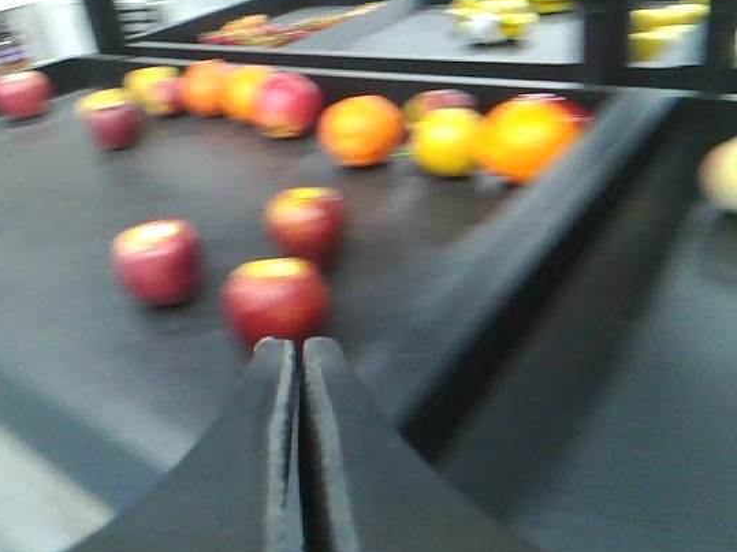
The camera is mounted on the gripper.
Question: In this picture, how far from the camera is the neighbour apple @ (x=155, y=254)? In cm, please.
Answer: 61.7 centimeters

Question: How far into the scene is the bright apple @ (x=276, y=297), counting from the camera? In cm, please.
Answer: 51.6 centimeters

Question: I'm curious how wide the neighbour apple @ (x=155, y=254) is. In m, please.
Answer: 0.078 meters

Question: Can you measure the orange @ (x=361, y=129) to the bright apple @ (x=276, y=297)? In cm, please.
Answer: 40.6 centimeters

